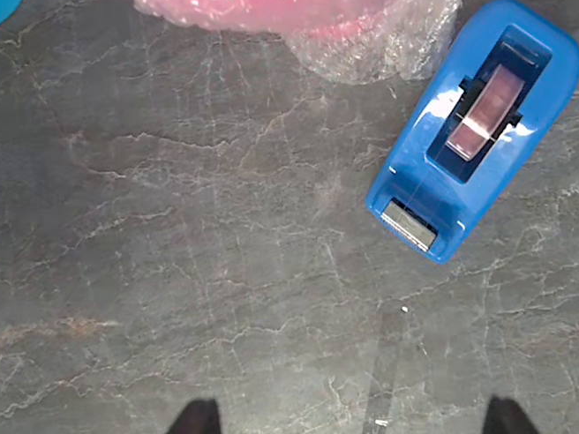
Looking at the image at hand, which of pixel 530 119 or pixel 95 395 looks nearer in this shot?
pixel 530 119

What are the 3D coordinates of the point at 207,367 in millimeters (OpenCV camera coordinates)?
(-43, 74, 356)

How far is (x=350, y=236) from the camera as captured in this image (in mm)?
323

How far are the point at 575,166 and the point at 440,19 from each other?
0.10 meters

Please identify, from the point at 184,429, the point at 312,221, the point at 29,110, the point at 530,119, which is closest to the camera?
the point at 184,429

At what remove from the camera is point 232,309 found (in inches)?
13.66

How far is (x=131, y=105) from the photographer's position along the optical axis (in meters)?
0.35

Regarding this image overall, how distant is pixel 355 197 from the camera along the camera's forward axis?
319mm

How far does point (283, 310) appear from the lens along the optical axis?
33.8 cm

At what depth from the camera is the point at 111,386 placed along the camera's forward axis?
0.37 meters

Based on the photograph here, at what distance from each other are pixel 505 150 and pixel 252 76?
0.474 ft

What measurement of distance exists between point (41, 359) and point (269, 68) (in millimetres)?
211

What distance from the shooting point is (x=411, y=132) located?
27.1cm

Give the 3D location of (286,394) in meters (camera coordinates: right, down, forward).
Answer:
(0.001, 0.086, 0.344)

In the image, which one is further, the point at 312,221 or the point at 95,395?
the point at 95,395

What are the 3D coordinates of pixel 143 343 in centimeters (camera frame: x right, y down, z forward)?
(-8.1, 6.3, 36.5)

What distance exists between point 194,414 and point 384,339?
0.23m

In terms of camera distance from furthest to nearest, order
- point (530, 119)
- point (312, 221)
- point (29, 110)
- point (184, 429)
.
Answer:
point (29, 110) > point (312, 221) > point (530, 119) > point (184, 429)

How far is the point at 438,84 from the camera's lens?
0.839 feet

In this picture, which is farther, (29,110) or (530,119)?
(29,110)

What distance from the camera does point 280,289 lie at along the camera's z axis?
0.34m

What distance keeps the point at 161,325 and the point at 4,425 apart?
0.12 metres

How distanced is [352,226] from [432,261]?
1.76 inches
